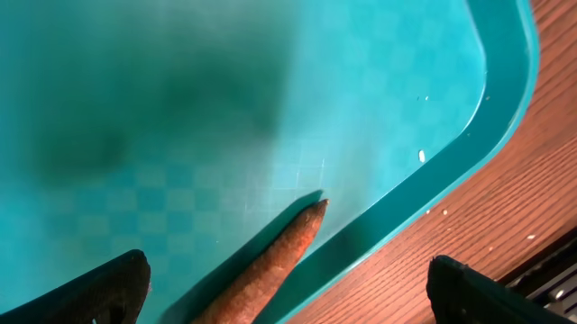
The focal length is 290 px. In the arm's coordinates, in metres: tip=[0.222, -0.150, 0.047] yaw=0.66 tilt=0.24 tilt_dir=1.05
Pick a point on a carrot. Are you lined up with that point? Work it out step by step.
Carrot: at (239, 304)
Spot straight below the gripper: (263, 191)
Offset right in the image ~ -0.015 m
Offset up in the image ~ -0.053 m
Image right, in the arm's axes = (cos(yaw), sin(yaw)) = (cos(0.66), sin(0.66)) = (0.790, 0.613)
Image up, in the arm's axes = (-sin(yaw), cos(yaw)) = (-0.613, 0.790)
Move = offset right * image right + offset up * image up = -0.015 * (0.790, 0.613) + (-0.053) * (-0.613, 0.790) = (0.021, -0.051) m
New position = tip + move = (0.222, -0.150) + (0.021, -0.051) = (0.243, -0.201) m
Distance to move = sqrt(0.021**2 + (-0.051)**2) = 0.055 m
Lined up (within 0.02 m)? 0.055 >= 0.02, so no
